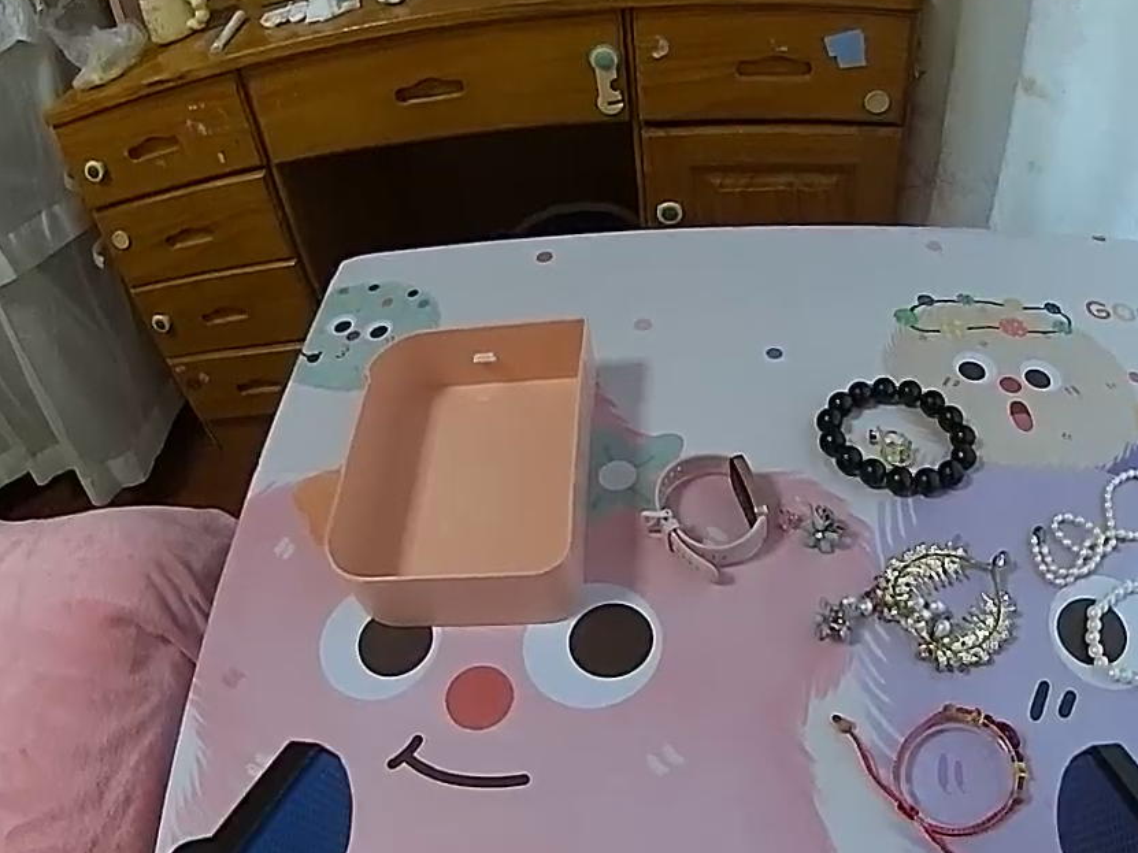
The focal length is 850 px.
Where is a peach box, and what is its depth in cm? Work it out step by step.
Location: (460, 508)
Edges: (345, 464), (582, 477)
Apparent size = √((582 − 345)² + (477 − 464)²) = 237 px
True size ≈ 13.4 cm
Distance = focal length × true size / apparent size = 850 × 13.4 / 237 = 48.1 cm
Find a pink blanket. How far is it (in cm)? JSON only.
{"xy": [18, 663], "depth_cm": 53.5}
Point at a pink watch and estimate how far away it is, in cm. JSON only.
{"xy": [688, 545], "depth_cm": 42.5}
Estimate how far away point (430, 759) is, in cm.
37.4
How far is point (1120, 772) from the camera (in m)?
0.096
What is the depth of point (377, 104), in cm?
90.8
